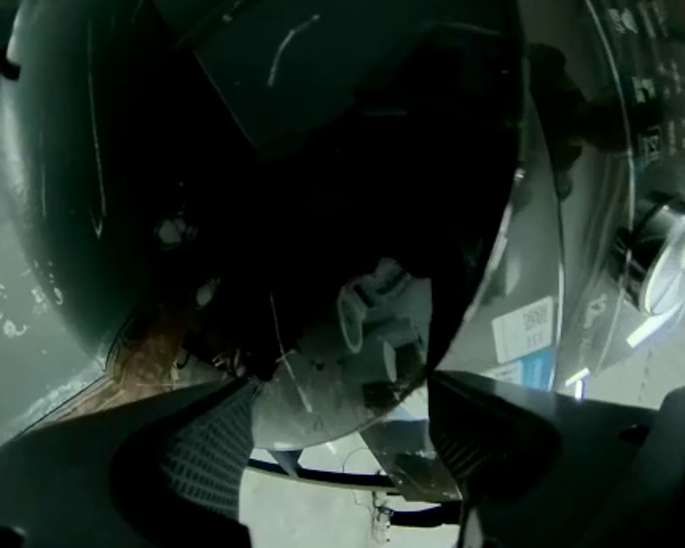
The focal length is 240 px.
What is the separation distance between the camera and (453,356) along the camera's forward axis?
12.3cm

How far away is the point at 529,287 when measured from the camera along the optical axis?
0.095m

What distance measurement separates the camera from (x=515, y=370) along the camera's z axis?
0.124 meters

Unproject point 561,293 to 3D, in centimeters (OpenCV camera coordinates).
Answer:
(10.5, 1.1, 9.3)

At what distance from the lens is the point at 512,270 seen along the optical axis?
92mm

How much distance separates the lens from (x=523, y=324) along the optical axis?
0.105 metres

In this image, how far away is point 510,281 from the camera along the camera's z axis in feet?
0.311

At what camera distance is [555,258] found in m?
0.085

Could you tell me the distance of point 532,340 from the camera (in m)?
0.110

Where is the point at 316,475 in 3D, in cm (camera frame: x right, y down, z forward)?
(-8.2, 65.2, 65.2)

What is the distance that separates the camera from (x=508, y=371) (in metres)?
0.125

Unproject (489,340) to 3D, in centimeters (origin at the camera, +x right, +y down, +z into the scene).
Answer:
(7.7, 3.5, 11.4)
